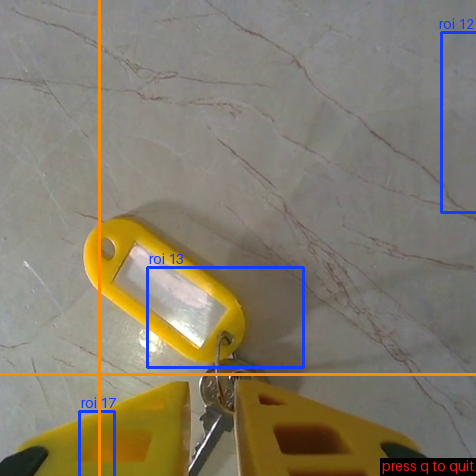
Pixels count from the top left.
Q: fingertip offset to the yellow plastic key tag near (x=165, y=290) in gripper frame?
left 1.2 cm; up 1.5 cm; forward 2.5 cm

